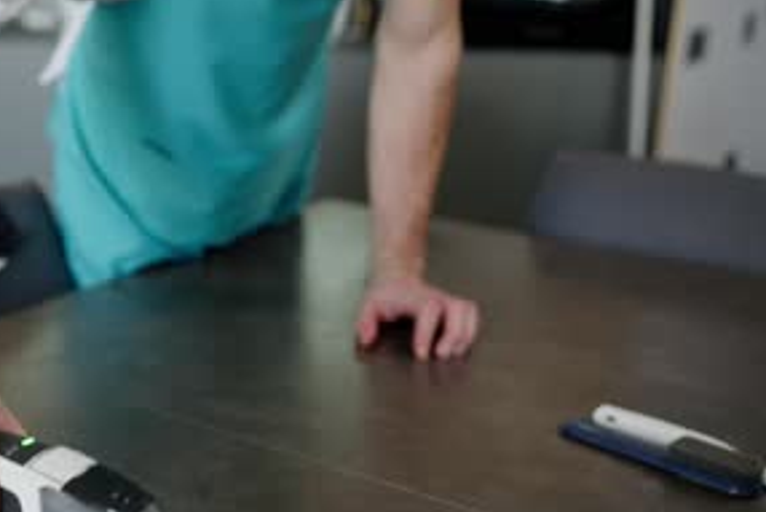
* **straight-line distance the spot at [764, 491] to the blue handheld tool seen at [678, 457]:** 0.3 ft
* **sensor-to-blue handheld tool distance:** 5.3 ft
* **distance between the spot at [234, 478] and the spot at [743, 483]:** 1.5 ft
